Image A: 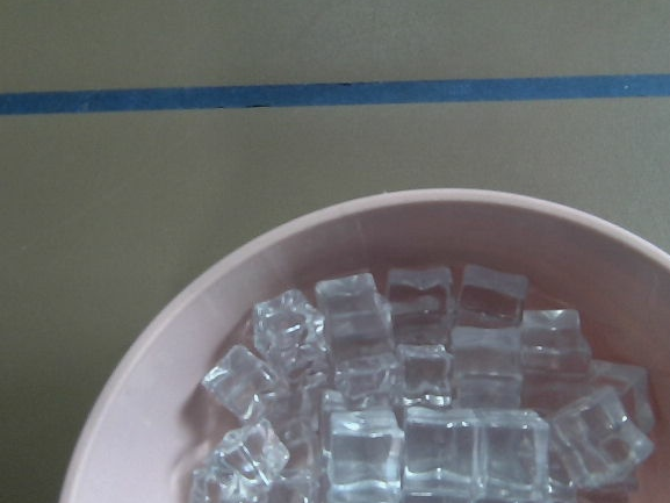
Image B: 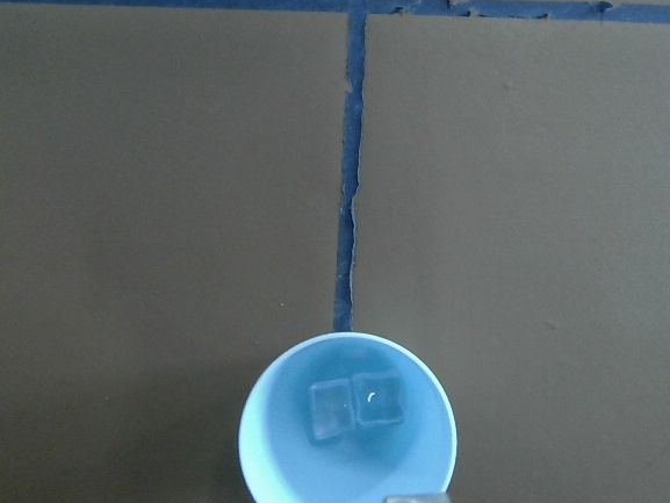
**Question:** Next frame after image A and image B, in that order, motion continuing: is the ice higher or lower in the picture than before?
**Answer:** Lower

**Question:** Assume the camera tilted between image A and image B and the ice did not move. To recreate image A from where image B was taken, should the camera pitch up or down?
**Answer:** Down

